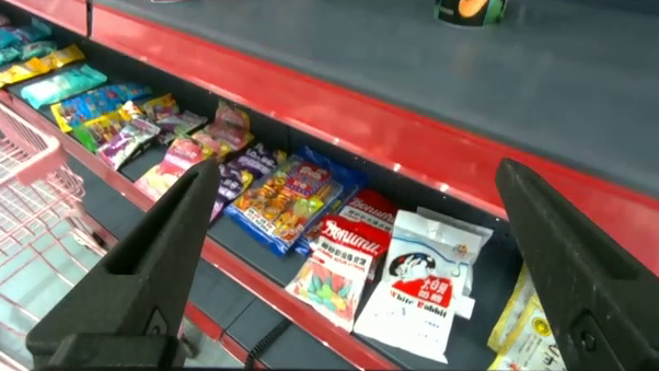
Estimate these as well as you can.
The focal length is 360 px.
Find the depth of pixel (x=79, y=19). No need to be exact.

43 cm

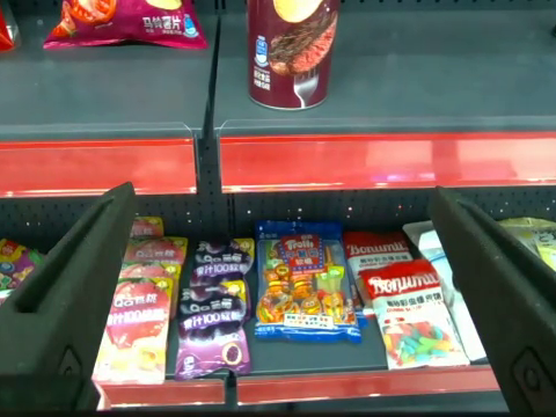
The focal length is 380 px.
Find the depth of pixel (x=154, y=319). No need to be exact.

56 cm

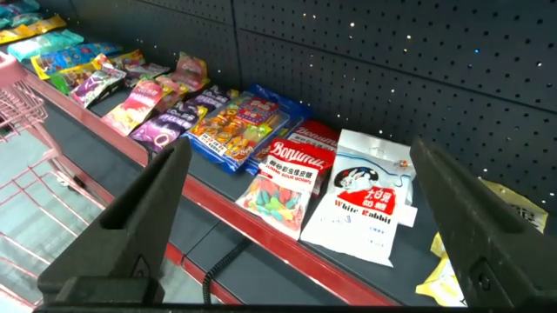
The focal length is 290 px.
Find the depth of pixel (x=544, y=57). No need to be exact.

39 cm

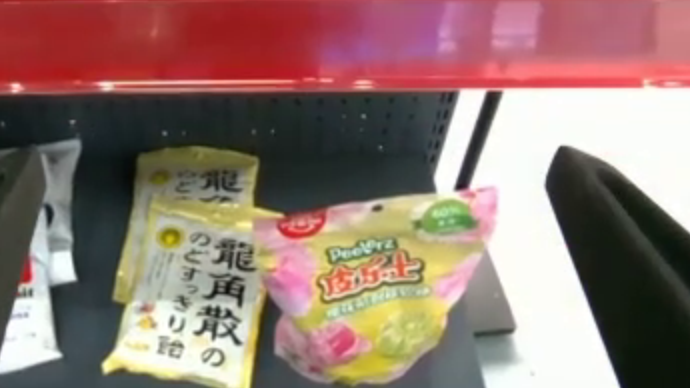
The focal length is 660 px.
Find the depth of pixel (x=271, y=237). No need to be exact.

47 cm

